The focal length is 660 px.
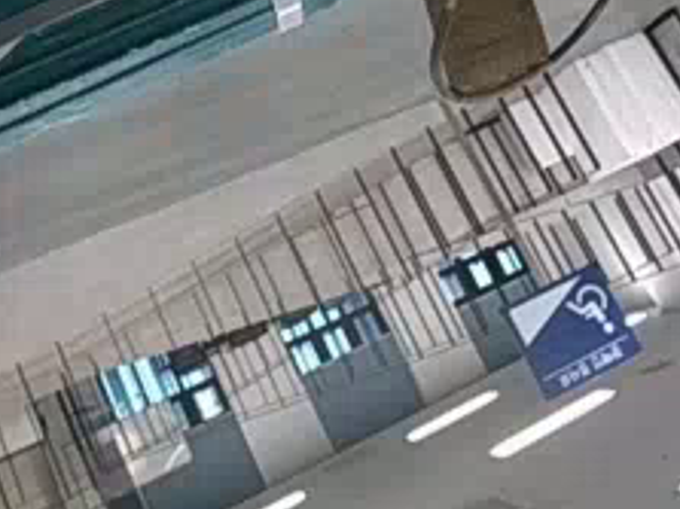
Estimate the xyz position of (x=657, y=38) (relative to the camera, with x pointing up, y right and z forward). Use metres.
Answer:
(1.609, 2.332, 5.014)

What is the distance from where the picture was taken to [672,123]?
16.054 ft

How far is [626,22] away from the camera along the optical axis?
4655 mm

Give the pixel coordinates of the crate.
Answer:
(93, 7)

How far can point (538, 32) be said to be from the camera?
173.2 cm

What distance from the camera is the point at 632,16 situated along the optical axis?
4.635 metres

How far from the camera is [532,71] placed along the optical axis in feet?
5.650

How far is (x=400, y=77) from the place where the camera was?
3.408m

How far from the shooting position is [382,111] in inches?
148.59

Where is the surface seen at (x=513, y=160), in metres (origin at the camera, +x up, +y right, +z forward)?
(0.699, 1.262, 4.952)

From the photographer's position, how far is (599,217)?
620.8 centimetres
